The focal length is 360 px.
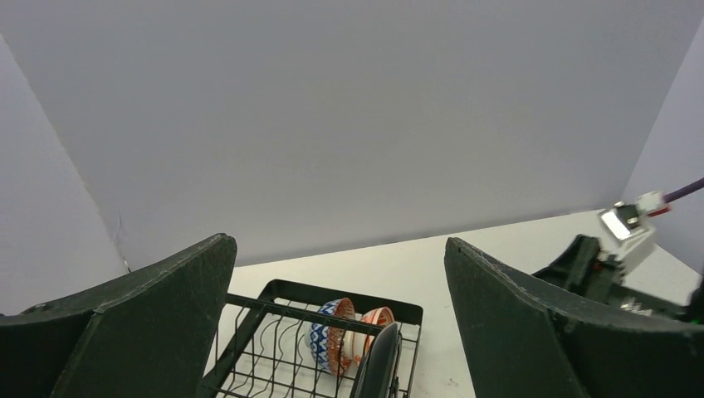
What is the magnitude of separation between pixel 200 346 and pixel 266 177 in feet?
1.970

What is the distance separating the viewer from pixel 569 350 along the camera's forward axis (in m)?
0.063

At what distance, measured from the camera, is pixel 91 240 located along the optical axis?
63.6cm

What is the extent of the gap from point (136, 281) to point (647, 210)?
42.3 centimetres

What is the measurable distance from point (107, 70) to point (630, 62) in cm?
95.7

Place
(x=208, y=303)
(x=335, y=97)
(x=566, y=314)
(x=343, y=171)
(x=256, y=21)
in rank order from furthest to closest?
(x=343, y=171)
(x=335, y=97)
(x=256, y=21)
(x=208, y=303)
(x=566, y=314)

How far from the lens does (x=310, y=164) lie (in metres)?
0.703

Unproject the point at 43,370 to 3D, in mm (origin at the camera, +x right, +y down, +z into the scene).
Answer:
(-51, 28, 59)

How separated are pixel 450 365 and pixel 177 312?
1.892 feet

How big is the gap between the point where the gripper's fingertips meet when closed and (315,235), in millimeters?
657

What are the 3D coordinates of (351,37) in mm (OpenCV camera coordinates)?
(3, -272, 587)

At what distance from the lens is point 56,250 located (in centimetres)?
54.3

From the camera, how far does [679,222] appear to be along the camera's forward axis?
31.24 inches

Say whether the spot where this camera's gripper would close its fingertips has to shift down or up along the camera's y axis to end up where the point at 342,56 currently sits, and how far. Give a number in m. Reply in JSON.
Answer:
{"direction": "up", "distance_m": 0.263}

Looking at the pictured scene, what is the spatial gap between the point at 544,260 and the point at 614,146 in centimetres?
32.8

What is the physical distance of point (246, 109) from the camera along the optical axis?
620 millimetres

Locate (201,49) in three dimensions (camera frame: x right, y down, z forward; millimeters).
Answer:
(-231, -240, 554)

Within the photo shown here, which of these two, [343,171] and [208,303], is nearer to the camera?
[208,303]

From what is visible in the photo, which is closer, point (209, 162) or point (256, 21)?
point (256, 21)

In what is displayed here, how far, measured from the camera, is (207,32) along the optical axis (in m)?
0.543

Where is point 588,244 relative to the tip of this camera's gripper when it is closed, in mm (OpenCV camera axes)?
(221, 20, 173)

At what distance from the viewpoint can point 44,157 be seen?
54.1cm

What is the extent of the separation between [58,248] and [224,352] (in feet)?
0.996

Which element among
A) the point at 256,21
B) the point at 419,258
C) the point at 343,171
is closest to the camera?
the point at 256,21

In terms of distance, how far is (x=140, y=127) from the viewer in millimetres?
601

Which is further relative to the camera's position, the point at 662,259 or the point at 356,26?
the point at 662,259

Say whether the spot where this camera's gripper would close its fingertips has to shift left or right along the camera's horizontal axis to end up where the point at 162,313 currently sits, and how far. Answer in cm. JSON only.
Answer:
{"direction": "left", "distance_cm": 4.5}
